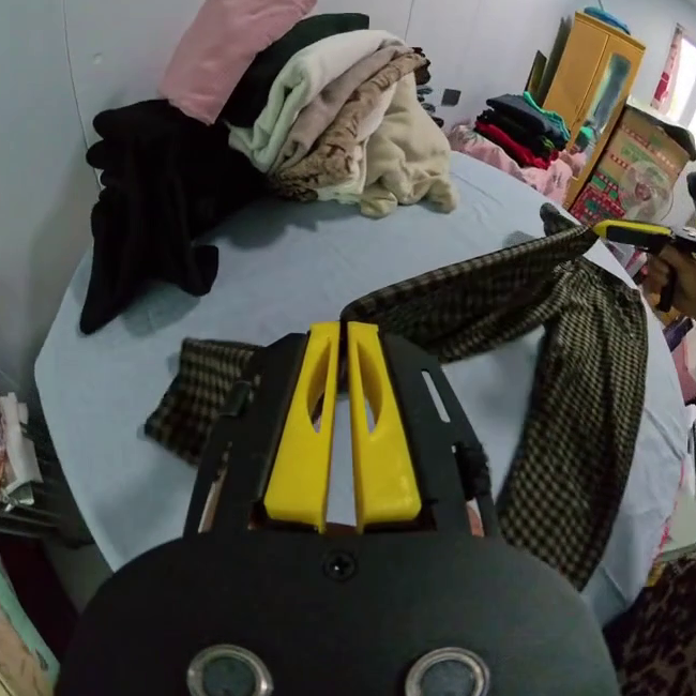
how far apart pixel <230, 216> and pixel <378, 131>
Measure in cm. 31.2 centimeters
Is pixel <230, 216> less than 80 centimeters out from the lens? Yes or no? yes
What distance is there between pixel <129, 134> and pixel <501, 126>? Measure in cm. 161.3 centimeters
Is it the case that pixel <556, 178> is closer to the camera than pixel <570, 376>? Yes or no? no
Which is more close to camera, pixel <270, 301> or pixel <501, 126>? pixel <270, 301>
Range to pixel <378, 131>? Measure in cm. 44.9 centimeters
